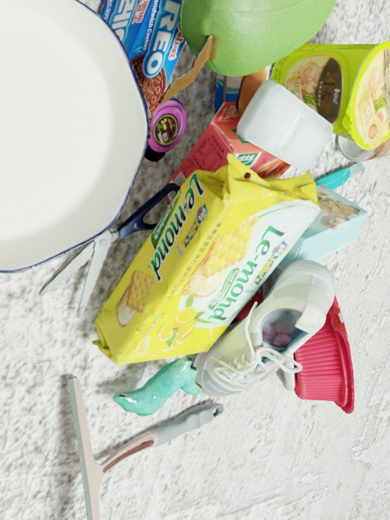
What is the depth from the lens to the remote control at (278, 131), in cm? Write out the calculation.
Opposite edges: (248, 104), (323, 150)
Real size parallel to the image plane ~ 8.2 cm
Size in the image = sqrt((323 - 248)**2 + (150 - 104)**2) = 88 px
Focal length ~ 660 px
Depth = focal length * real size / size in the image = 660 * 8.2 / 88 = 61.5 cm
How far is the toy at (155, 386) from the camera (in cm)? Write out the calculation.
Opposite edges: (117, 404), (197, 370)
Real size parallel to the image plane ~ 9.4 cm
Size in the image = sqrt((197 - 117)**2 + (404 - 370)**2) = 87 px
Depth = focal length * real size / size in the image = 660 * 9.4 / 87 = 71.3 cm
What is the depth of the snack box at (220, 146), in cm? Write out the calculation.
Opposite edges: (177, 168), (289, 168)
Real size parallel to the image plane ~ 11.4 cm
Size in the image = 289 - 177 = 112 px
Depth = focal length * real size / size in the image = 660 * 11.4 / 112 = 67.2 cm
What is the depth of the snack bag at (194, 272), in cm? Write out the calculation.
Opposite edges: (266, 179), (118, 365)
Real size parallel to the image plane ~ 23.7 cm
Size in the image = sqrt((266 - 118)**2 + (365 - 179)**2) = 238 px
Depth = focal length * real size / size in the image = 660 * 23.7 / 238 = 65.7 cm
